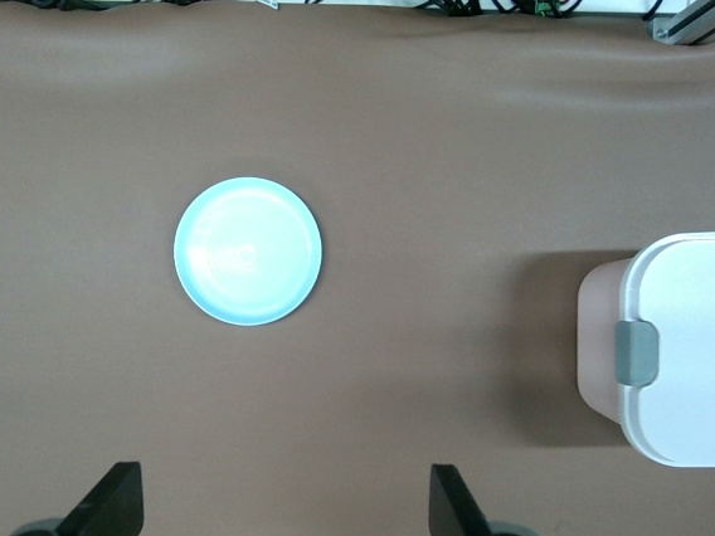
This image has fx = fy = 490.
How far away from the viewer does the white lidded box sit? Answer: 48.5 centimetres
Ignore everything else; how wide is the light blue plate? Answer: 18.7 centimetres
Give the depth of the light blue plate relative to the camera. Answer: 62.5 centimetres
